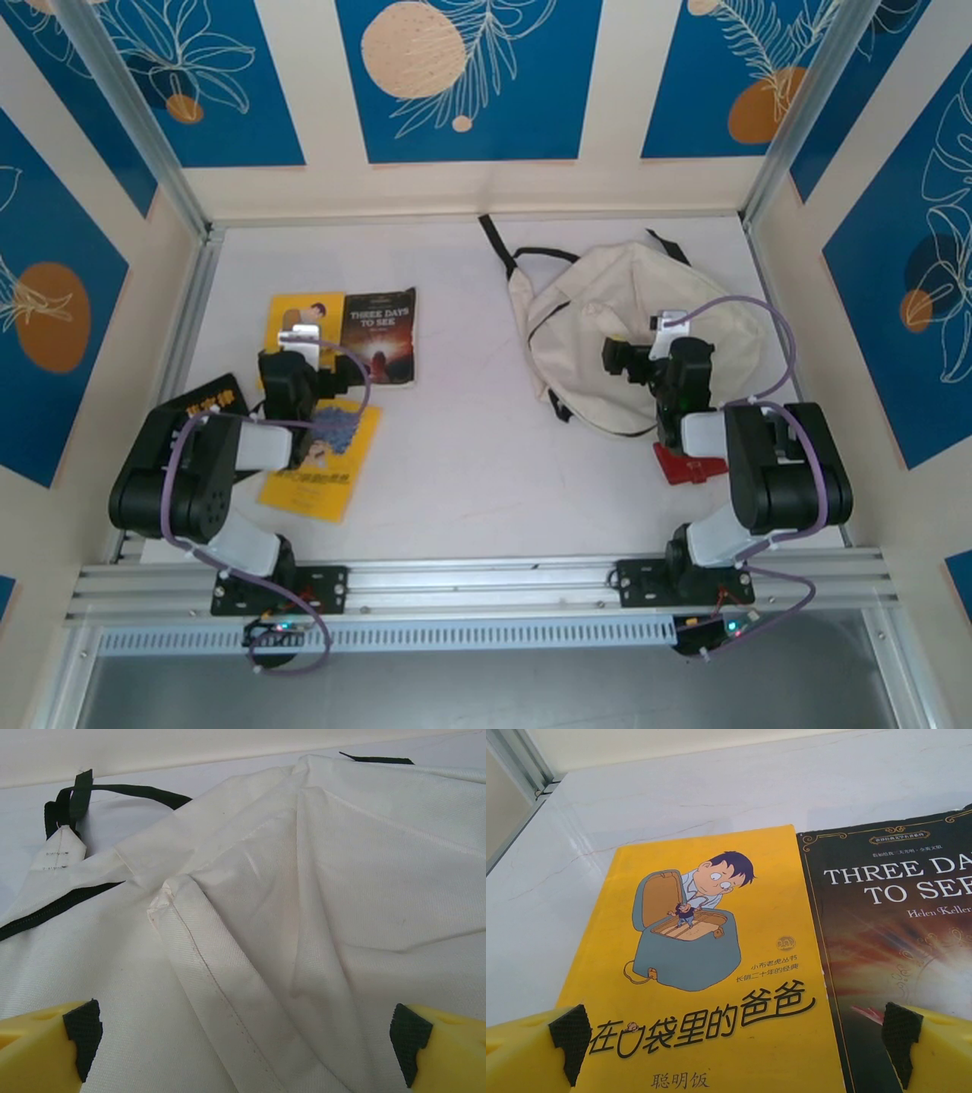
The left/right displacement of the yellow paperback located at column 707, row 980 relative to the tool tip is 1.3 centimeters to the left.
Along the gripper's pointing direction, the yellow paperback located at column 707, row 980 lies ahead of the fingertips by 5.3 centimeters.
